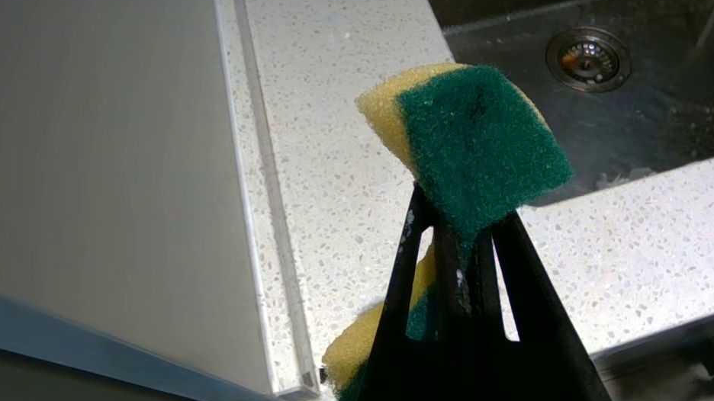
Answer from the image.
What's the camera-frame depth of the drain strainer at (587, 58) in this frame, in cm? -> approximately 67cm
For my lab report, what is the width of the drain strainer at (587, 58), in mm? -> approximately 112mm
